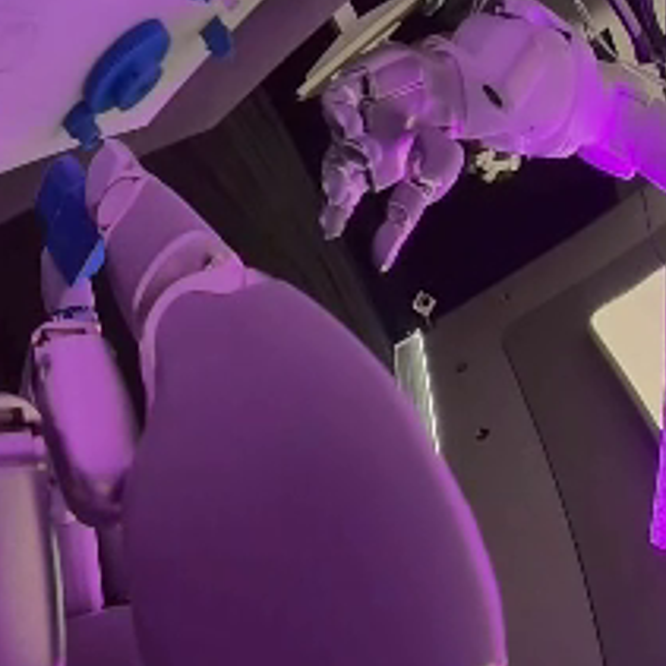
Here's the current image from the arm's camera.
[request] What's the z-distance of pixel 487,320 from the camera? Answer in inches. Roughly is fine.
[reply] approximately 126 in
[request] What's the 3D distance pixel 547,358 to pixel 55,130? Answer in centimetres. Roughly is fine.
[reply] approximately 276 cm
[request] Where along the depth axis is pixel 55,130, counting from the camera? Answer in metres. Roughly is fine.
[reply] approximately 0.21 m
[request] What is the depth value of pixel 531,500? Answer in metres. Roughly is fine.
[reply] approximately 1.91 m
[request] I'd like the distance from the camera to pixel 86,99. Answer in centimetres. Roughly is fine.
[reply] approximately 20 cm
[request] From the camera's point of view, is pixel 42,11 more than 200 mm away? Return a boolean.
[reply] false
